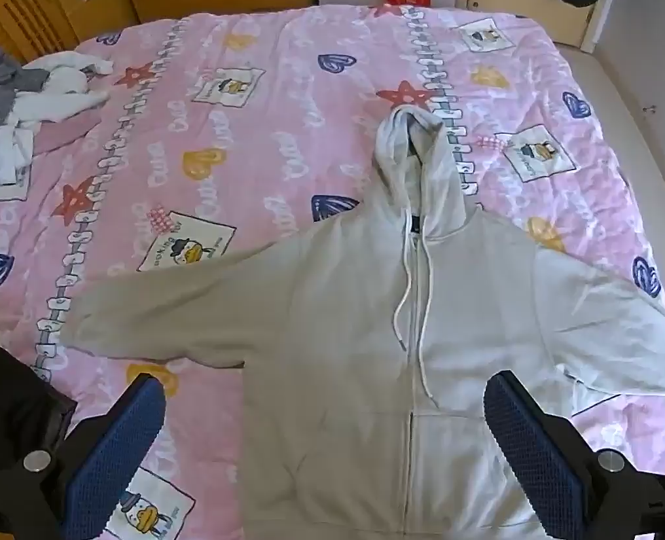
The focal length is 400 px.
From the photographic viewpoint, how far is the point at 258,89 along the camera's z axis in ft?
3.44

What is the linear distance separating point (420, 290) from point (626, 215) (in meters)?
0.58

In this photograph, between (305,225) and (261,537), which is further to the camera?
(305,225)

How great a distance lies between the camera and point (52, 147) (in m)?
0.95

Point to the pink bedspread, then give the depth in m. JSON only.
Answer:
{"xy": [252, 118], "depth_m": 0.994}

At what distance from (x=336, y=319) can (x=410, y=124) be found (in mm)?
486

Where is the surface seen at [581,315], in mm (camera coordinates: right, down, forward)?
(495, 91, 690)

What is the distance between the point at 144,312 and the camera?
0.75 meters

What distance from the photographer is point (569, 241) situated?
775 millimetres

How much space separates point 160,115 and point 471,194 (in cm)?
86.8

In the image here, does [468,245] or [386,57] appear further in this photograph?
[386,57]

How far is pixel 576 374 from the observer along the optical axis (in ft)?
2.09

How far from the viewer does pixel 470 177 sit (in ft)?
2.85

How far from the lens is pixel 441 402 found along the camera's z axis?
65.0 cm

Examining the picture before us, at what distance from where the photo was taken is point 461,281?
74.7 centimetres

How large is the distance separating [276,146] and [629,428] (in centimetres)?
99.9

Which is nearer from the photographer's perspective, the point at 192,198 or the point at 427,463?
the point at 427,463

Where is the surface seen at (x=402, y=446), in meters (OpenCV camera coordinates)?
(0.119, 0.292, 0.619)
